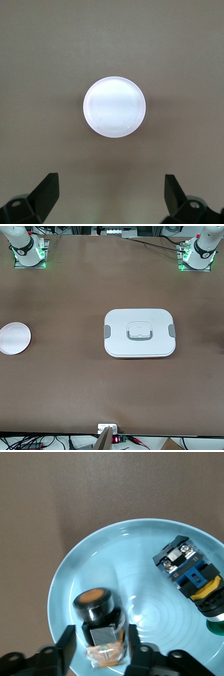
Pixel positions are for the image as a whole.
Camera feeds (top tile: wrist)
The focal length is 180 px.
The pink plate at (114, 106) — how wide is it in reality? 0.185 meters
